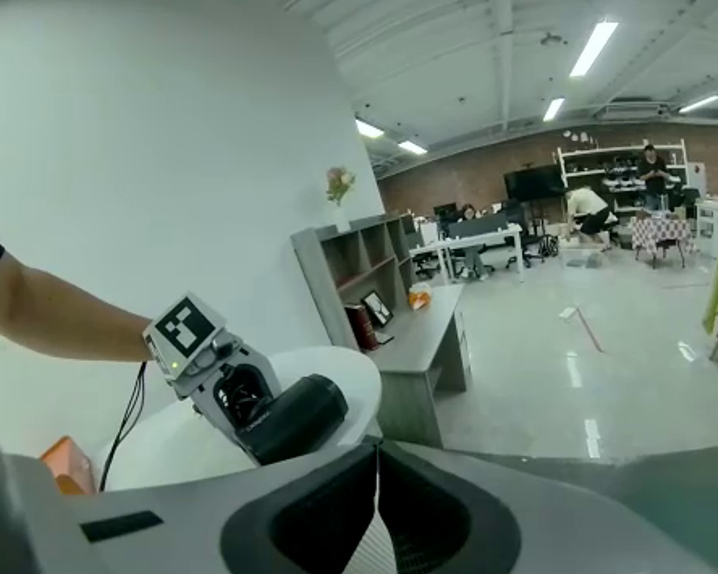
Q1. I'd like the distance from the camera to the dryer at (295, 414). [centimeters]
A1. Roughly 23 centimeters.

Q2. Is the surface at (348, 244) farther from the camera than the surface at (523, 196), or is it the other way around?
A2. The surface at (523, 196) is further away.

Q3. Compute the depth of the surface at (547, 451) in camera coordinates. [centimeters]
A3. 90 centimeters.

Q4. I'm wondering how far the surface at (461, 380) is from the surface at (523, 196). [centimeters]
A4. Roughly 469 centimeters.

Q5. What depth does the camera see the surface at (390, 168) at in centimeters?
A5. 551 centimeters.

